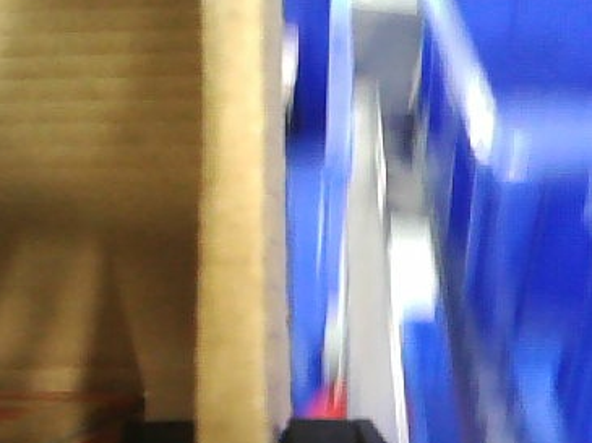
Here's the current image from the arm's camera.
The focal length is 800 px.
lens-to-pixel (75, 440) distance: 20.2 cm
lens-to-pixel (263, 302) distance: 8.5 cm
lens-to-pixel (28, 198) distance: 26.0 cm
